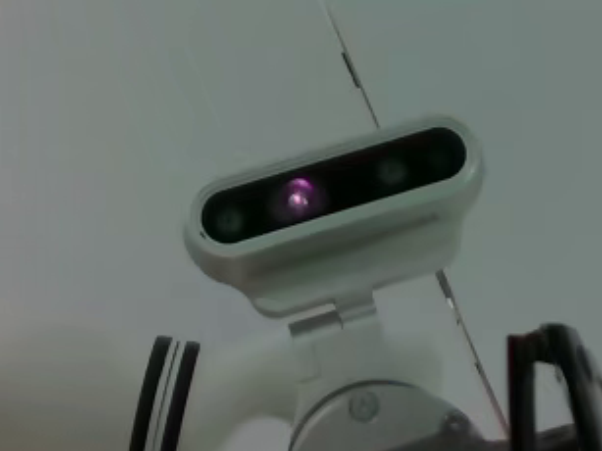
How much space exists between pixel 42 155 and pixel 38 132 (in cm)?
1.6

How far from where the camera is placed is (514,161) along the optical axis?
80.7cm

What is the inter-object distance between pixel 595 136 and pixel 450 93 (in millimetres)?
106

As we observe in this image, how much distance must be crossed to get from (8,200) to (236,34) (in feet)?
0.610

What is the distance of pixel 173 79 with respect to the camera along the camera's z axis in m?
0.793

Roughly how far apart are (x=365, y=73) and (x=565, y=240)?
0.592 ft

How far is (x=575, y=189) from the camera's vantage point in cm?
81.1

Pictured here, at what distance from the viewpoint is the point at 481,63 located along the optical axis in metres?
0.797

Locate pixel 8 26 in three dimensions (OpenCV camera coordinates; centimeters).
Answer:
(-19.1, -13.1, 78.6)

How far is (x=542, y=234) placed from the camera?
0.814m

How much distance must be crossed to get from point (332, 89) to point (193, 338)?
0.633 feet

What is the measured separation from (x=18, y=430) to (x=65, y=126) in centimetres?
38.7

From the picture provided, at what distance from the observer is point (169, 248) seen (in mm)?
807

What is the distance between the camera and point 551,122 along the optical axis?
31.66 inches

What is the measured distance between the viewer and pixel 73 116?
79.4 centimetres

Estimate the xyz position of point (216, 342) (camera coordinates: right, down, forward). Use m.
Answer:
(-0.057, 0.079, 0.818)

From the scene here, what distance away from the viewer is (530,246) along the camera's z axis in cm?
81.4

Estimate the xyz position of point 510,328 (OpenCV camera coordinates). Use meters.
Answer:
(0.145, 0.071, 0.820)
